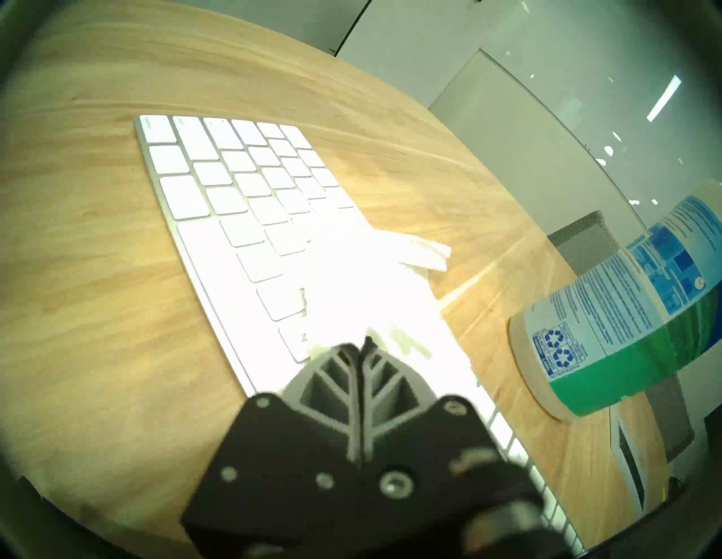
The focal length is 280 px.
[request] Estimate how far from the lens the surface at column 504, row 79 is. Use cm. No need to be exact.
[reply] 207
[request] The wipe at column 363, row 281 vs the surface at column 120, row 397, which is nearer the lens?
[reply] surface at column 120, row 397
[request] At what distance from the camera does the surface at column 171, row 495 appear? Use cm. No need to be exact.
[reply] 6
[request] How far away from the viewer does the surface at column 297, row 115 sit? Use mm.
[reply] 239
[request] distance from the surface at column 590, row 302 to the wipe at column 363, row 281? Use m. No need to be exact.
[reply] 0.17
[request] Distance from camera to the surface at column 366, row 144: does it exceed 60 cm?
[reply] no
